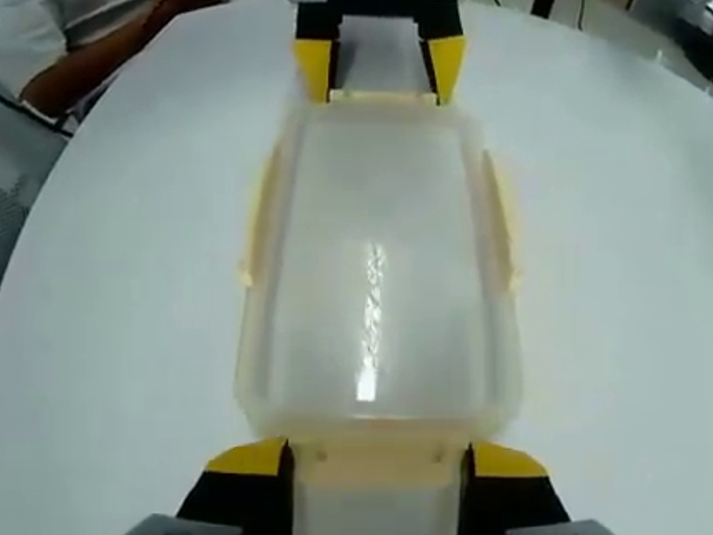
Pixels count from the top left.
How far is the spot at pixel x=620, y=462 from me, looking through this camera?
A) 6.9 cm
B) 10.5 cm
B
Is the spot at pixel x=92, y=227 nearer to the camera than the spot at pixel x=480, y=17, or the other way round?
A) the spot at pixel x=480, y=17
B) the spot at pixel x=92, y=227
B
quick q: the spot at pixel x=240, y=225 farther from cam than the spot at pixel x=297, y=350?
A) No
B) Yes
B
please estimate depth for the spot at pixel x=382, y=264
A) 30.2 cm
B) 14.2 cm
B
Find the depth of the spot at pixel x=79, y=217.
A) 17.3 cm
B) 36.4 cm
A
